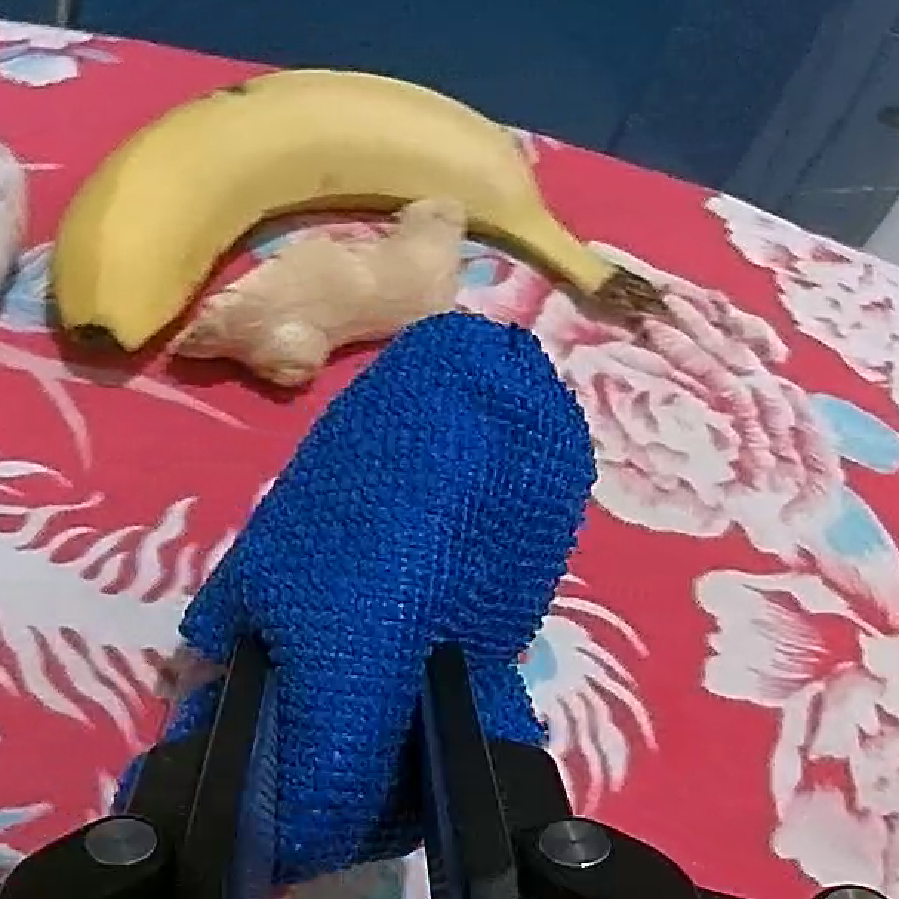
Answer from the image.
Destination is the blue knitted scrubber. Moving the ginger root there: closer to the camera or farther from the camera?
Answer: Closer
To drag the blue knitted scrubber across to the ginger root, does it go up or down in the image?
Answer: Up
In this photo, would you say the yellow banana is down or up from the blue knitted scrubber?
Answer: Up
